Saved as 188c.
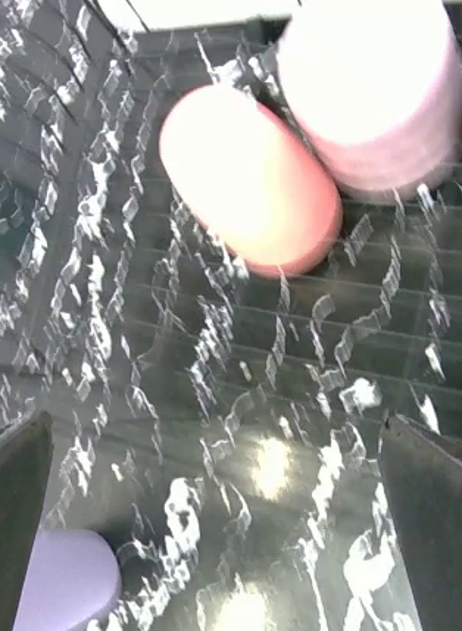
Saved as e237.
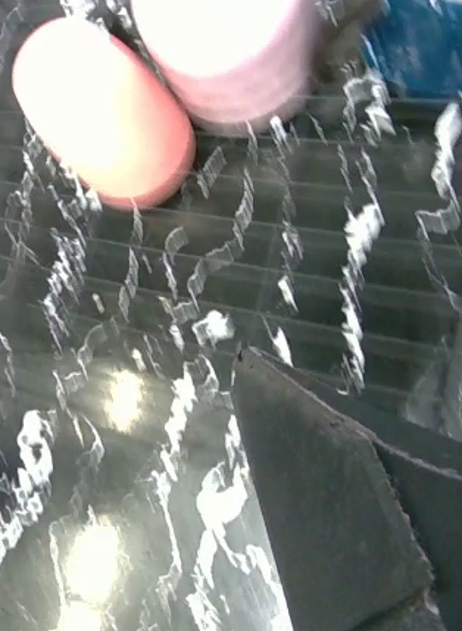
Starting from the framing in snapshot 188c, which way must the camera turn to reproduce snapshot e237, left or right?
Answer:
Right.
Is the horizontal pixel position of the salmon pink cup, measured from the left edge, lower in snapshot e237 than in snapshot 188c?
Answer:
Yes.
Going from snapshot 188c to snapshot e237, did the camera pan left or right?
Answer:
Right.
